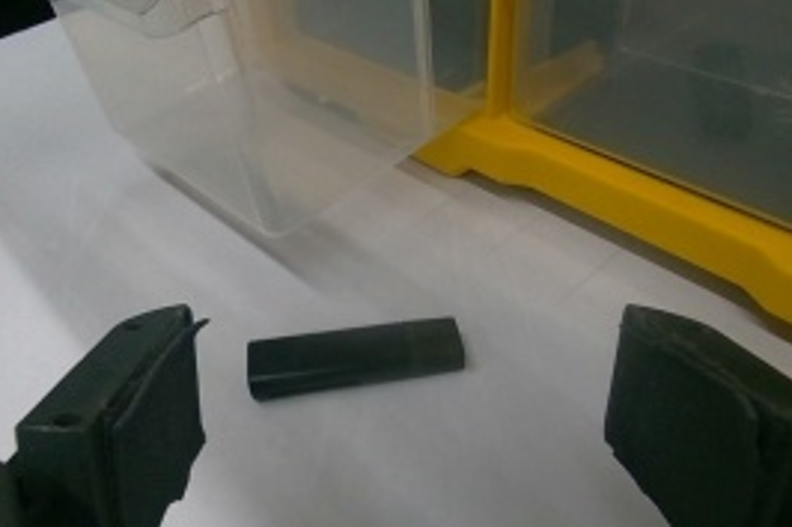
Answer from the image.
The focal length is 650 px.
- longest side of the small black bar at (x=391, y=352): 5.9 cm
